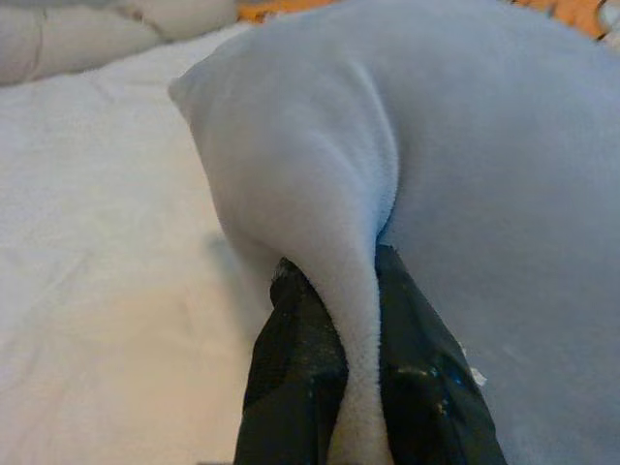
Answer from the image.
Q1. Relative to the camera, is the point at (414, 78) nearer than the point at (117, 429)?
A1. Yes.

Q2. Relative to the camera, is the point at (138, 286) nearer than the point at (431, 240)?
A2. No.

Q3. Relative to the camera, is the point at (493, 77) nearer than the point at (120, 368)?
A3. Yes.

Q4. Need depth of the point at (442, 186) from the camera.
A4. Roughly 104 mm.

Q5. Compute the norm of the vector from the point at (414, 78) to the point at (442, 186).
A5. Roughly 34 mm.

